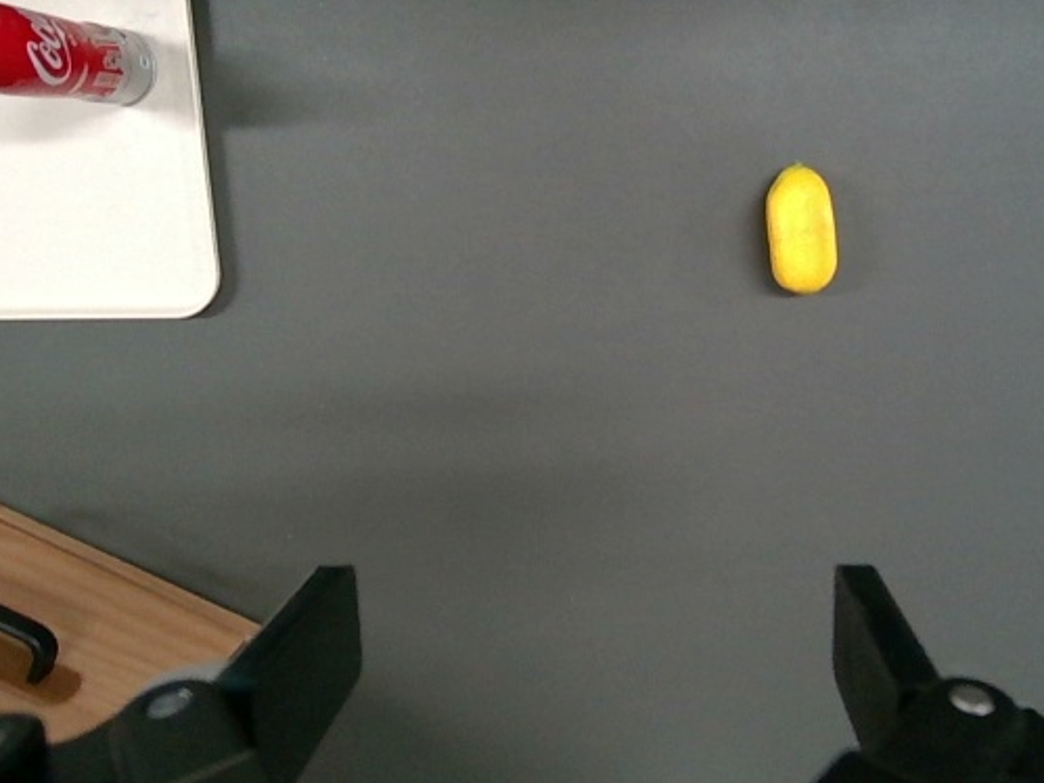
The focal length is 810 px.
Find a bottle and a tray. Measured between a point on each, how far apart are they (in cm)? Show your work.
Bottle: pixel (15, 51), depth ~ 45.5 cm
Tray: pixel (86, 208), depth ~ 58.4 cm
Offset across the image ~ 8.8 cm
Depth offset = 58.4 - 45.5 = 12.9 cm
Straight-line distance = sqrt(offset across the image**2 + depth offset**2) = sqrt(8.8**2 + 12.9**2) = 15.6 cm
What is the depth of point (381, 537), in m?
0.63
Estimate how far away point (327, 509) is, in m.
0.62
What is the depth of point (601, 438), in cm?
60.8
